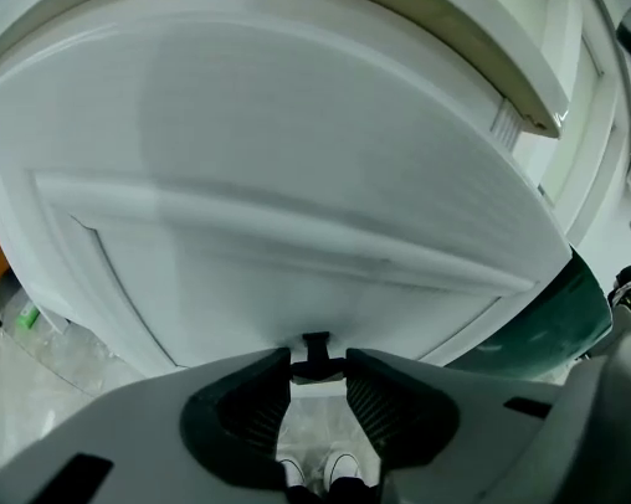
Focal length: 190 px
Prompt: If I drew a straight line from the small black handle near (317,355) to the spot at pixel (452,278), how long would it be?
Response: 0.083 m

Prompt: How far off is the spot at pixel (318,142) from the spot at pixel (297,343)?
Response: 0.100 m

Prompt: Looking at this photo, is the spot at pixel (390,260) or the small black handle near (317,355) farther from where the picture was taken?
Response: The small black handle near (317,355)

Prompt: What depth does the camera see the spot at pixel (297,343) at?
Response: 0.101 m

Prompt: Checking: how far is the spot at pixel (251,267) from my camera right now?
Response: 0.069 m

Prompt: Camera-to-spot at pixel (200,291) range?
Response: 0.076 m

